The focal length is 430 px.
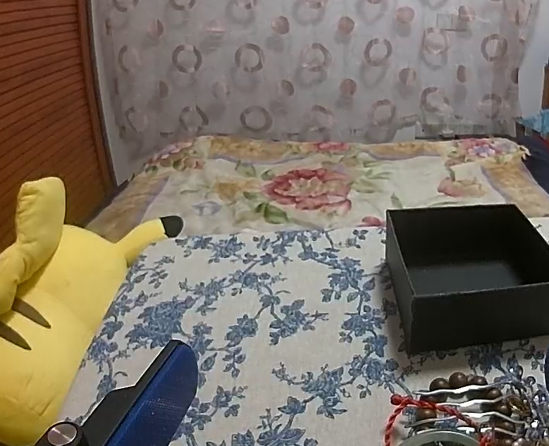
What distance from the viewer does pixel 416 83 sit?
207.8 centimetres

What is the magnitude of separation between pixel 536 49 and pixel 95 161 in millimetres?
2230

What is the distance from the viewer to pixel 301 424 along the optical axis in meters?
0.264

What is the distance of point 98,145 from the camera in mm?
1317

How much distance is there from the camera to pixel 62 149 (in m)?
1.099

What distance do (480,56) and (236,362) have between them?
2178 mm

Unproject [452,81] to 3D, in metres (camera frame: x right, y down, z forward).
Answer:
(0.900, -0.749, 2.036)

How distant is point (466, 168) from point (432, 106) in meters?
0.963

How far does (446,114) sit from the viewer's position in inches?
83.63

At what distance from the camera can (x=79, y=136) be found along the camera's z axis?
119.4 cm

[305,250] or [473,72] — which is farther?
[473,72]

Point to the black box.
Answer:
(476, 280)

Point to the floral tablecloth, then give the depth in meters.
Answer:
(247, 304), 0.380 meters

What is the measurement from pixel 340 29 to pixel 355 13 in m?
0.114

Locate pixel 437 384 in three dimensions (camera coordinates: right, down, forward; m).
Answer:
(0.105, 0.110, 0.262)

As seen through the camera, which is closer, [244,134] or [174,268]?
[174,268]

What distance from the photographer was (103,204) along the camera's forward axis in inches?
49.48

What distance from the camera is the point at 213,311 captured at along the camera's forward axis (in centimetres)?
37.9
